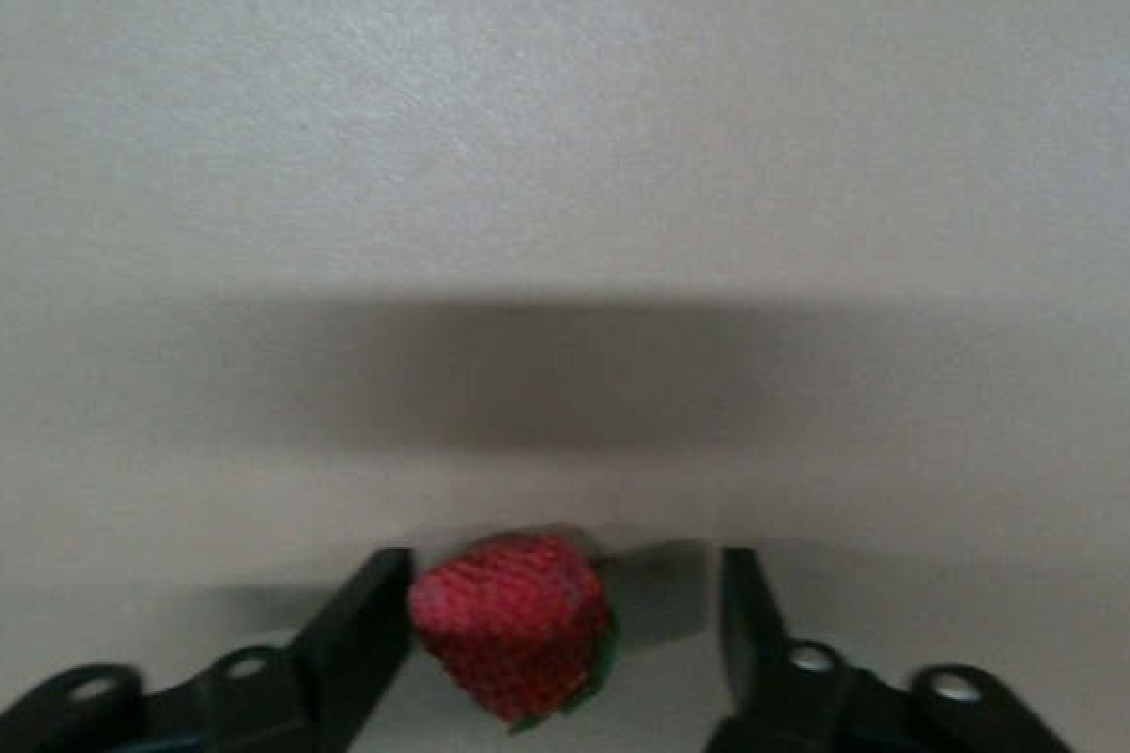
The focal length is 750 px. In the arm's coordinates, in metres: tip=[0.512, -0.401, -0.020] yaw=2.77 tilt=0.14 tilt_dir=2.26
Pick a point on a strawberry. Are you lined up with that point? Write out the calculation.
Strawberry: pixel (516, 619)
Spot straight below the gripper: (563, 581)
Error right in the image ≈ -0.010 m
Error up in the image ≈ 0.012 m (measured parallel to the ground, though from here the point appears below the landing spot)
Image right, in the arm's axes = (cos(yaw), sin(yaw)) = (cos(2.77), sin(2.77)) = (-0.932, 0.363)
Image up, in the arm's axes = (-sin(yaw), cos(yaw)) = (-0.363, -0.932)
Move = error right × image right + error up × image up = -0.010 × (-0.932, 0.363) + 0.012 × (-0.363, -0.932) = (0.005, -0.015) m
Goal = tip + move = (0.512, -0.401) + (0.005, -0.015) = (0.517, -0.416) m
Length of the move = √(0.005² + (-0.015)²) = 0.016 m
Lined up (within 0.02 m)? 0.016 < 0.02, so yes
